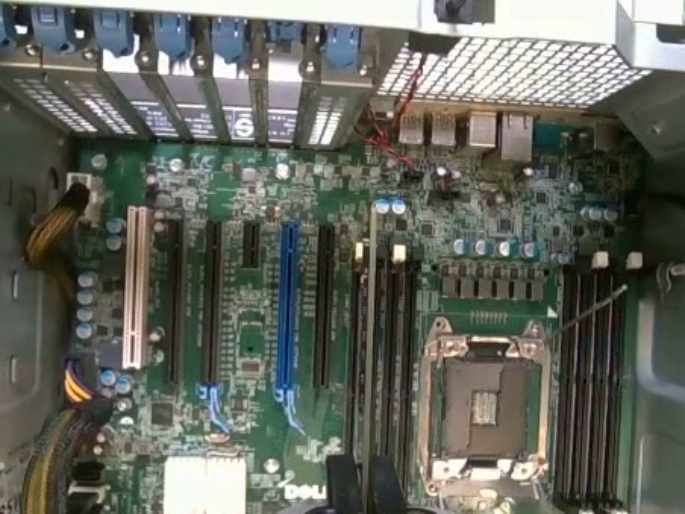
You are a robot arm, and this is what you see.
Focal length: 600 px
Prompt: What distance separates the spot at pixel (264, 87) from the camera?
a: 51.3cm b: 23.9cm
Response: b: 23.9cm

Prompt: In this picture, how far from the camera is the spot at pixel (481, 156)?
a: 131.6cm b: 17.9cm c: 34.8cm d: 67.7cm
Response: c: 34.8cm

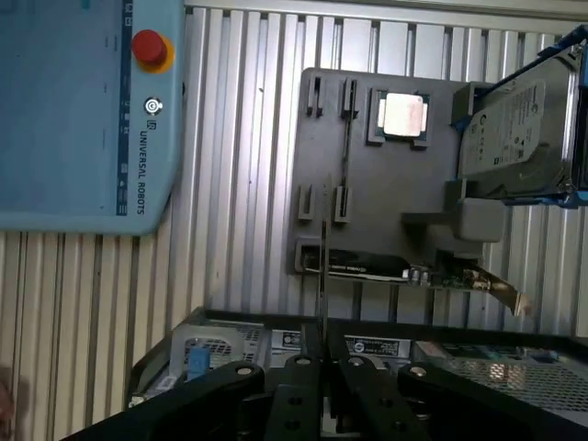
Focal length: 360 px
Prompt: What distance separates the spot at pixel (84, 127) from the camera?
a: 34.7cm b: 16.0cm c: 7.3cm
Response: a: 34.7cm

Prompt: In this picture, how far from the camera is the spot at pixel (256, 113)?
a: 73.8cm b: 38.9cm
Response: b: 38.9cm

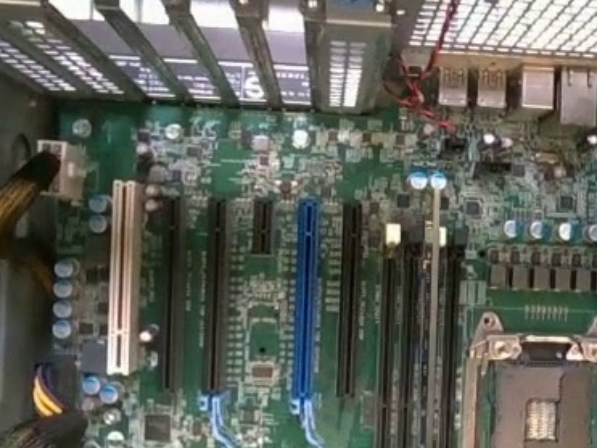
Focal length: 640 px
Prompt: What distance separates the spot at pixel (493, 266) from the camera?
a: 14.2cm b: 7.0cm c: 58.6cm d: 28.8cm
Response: d: 28.8cm

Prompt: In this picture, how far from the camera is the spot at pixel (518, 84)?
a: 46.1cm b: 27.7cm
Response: b: 27.7cm

